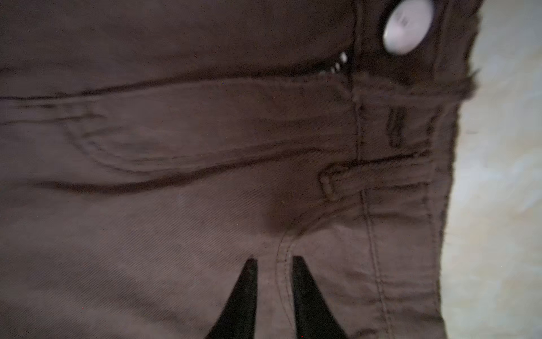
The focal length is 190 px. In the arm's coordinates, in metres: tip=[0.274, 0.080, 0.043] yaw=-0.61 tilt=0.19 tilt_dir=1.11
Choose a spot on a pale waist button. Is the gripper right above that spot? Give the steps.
Pale waist button: at (407, 26)
Spot straight below the gripper: (273, 242)
Offset right in the image ≈ 0.058 m
Offset up in the image ≈ 0.108 m
Image right, in the arm's axes = (cos(yaw), sin(yaw)) = (cos(-0.61), sin(-0.61)) = (0.820, -0.573)
Image up, in the arm's axes = (-sin(yaw), cos(yaw)) = (0.573, 0.820)
Move = offset right · image right + offset up · image up = 0.058 · (0.820, -0.573) + 0.108 · (0.573, 0.820) = (0.109, 0.055) m
Goal = tip + move = (0.274, 0.080) + (0.109, 0.055) = (0.383, 0.135) m
Length of the move = √(0.109² + 0.055²) = 0.122 m
Lined up (within 0.02 m)? 0.122 ≥ 0.02, so no
